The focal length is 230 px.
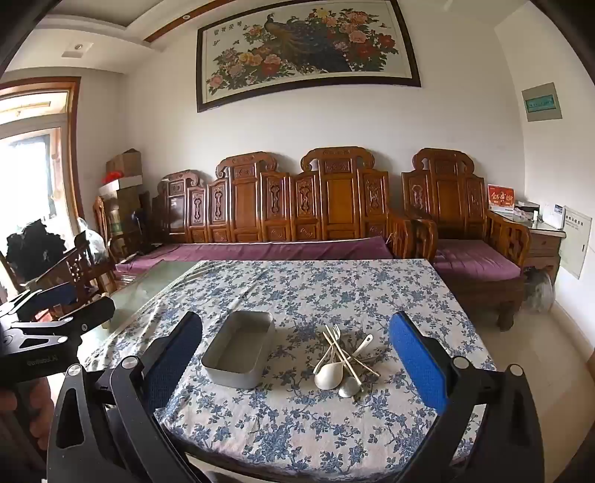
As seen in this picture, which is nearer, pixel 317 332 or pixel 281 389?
pixel 281 389

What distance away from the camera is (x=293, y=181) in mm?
1592

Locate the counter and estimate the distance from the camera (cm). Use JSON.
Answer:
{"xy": [298, 420], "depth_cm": 32.2}

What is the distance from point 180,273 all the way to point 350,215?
3.678 ft

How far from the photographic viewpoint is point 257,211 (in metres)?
1.678

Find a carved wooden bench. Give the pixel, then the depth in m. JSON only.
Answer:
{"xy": [283, 208], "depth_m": 1.631}

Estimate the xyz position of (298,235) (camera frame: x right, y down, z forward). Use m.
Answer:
(0.019, -0.107, 1.626)

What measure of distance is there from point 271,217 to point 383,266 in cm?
99.8

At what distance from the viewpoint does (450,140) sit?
126.0cm

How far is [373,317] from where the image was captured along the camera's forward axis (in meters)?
0.581

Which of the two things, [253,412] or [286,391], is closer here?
[253,412]

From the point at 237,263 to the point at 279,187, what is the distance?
80.5cm

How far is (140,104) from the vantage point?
1.640 m

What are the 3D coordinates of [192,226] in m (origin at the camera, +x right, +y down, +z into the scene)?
(-0.890, -0.211, 1.830)

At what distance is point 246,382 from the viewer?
0.386m

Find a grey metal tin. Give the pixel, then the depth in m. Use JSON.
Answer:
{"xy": [240, 351], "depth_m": 0.501}

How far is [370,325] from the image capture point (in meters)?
0.552

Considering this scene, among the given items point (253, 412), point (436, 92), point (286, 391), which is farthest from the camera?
point (436, 92)

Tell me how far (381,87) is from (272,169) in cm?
104.5

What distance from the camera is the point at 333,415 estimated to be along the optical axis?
1.070ft
